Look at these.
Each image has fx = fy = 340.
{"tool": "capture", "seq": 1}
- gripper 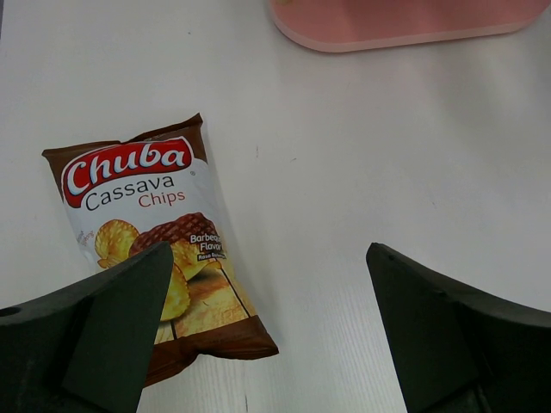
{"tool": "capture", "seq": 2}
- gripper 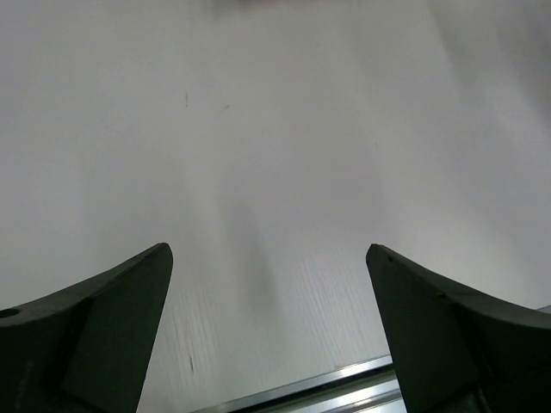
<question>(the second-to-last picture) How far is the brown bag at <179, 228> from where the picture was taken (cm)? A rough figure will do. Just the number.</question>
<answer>31</answer>
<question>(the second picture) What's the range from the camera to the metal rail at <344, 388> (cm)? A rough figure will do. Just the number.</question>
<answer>32</answer>
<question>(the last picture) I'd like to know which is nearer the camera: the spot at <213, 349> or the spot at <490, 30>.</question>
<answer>spot at <213, 349></answer>
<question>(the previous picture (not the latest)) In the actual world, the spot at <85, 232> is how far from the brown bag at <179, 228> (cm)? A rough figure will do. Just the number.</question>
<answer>9</answer>
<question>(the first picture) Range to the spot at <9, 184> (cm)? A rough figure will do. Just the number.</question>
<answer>40</answer>
